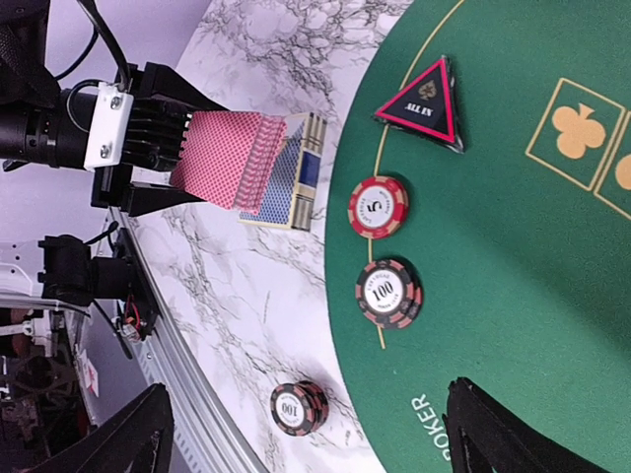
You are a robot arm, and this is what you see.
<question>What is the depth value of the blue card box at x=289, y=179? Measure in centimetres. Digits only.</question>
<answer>24.9</answer>
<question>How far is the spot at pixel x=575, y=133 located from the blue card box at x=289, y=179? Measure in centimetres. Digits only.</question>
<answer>19.4</answer>
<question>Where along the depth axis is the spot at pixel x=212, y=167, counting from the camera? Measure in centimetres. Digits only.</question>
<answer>21.7</answer>
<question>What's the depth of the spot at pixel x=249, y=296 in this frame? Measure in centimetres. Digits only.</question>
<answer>29.3</answer>
